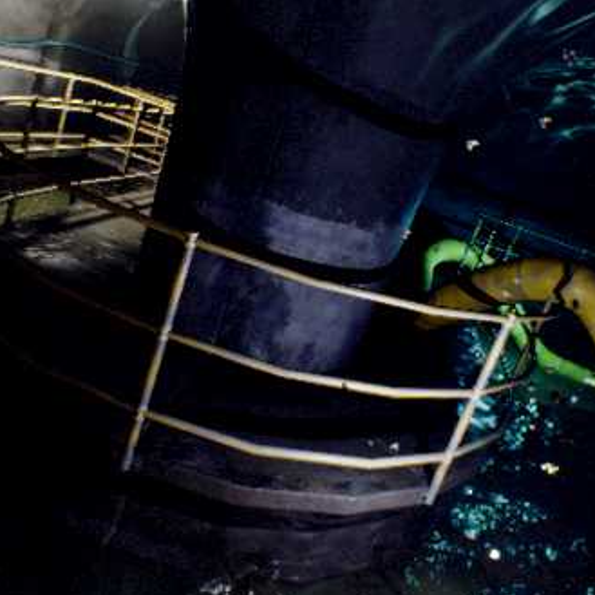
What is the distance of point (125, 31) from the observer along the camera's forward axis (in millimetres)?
12544

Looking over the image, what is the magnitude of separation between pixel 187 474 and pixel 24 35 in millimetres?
9379

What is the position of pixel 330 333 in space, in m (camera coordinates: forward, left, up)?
(4.71, -0.27, -0.27)

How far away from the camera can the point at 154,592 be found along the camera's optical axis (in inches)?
134

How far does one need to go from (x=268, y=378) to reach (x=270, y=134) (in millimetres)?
1809

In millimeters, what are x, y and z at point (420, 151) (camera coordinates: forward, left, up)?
(4282, -935, 1120)

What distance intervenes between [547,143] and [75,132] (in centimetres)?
945

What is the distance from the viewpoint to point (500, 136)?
443 inches

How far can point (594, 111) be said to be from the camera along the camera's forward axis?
33.0 ft

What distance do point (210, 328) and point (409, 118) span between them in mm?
2124

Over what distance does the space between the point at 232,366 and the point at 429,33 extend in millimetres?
2717

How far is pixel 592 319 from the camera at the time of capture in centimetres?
478

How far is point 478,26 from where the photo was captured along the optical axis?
362 cm

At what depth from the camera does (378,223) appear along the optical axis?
4438 millimetres

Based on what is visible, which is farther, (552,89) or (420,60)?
(552,89)

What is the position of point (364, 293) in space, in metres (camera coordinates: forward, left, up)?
(2.86, -0.34, 0.03)

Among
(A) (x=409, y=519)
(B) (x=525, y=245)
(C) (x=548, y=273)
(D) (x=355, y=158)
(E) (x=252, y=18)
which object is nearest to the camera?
(E) (x=252, y=18)

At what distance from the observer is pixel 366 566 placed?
399 cm

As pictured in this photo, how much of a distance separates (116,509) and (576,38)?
5289 millimetres

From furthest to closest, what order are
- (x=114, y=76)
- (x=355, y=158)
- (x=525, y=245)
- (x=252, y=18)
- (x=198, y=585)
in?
(x=114, y=76) > (x=525, y=245) > (x=355, y=158) > (x=252, y=18) > (x=198, y=585)

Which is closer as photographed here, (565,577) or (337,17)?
(337,17)

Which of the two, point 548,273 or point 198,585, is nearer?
point 198,585

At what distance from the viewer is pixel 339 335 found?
4.79 metres
